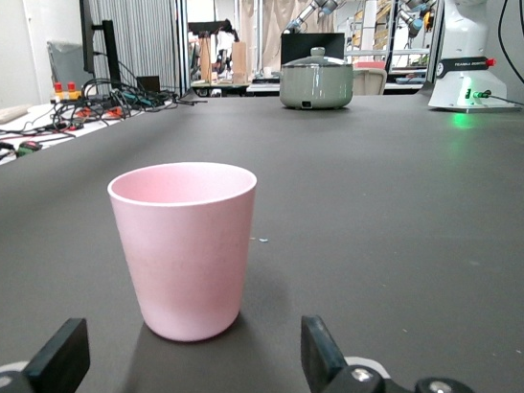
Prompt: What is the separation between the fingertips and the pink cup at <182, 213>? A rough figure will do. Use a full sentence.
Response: The pink cup at <182, 213> is located 6 cm from the end effector's fingertips.

